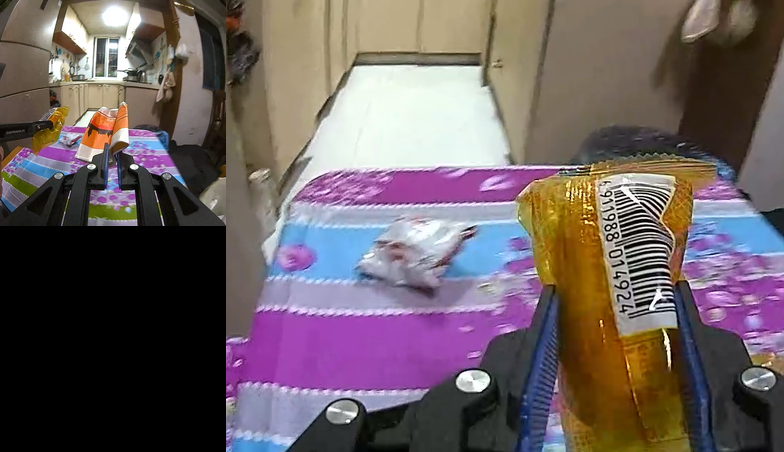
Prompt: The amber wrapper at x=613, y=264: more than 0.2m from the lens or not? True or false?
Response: false

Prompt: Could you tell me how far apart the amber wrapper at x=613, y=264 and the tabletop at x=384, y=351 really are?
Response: It comes to 0.27m.

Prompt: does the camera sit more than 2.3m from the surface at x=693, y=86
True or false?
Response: false

